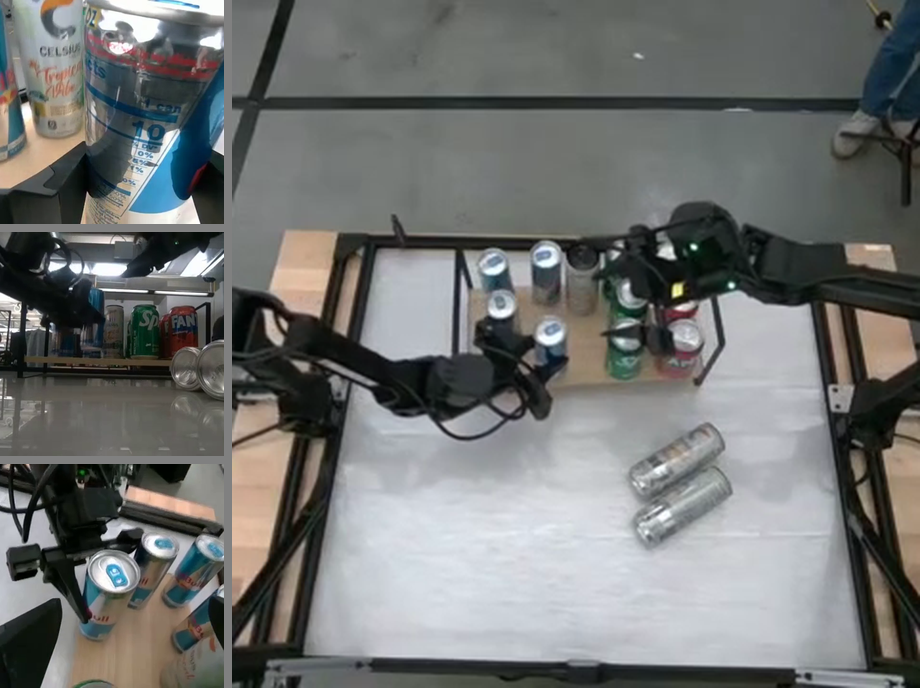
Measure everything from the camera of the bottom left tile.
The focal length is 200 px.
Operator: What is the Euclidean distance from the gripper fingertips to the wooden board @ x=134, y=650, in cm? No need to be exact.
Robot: 22 centimetres
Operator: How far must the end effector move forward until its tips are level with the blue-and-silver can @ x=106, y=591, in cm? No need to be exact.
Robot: 9 centimetres
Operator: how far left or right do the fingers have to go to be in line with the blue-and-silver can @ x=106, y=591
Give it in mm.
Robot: 20 millimetres to the left
